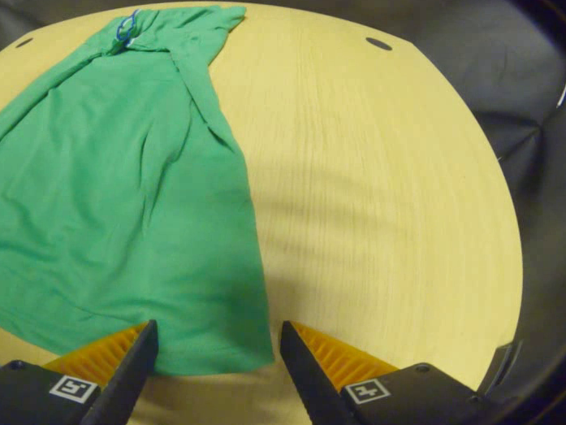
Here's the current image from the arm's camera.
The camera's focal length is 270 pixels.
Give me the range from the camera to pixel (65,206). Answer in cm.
13.5 cm
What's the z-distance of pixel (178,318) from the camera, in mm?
128 mm
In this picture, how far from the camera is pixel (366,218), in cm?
18.6 cm
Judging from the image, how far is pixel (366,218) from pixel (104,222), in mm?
183 mm
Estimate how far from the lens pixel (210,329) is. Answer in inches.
5.1 in
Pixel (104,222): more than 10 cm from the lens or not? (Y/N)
Y
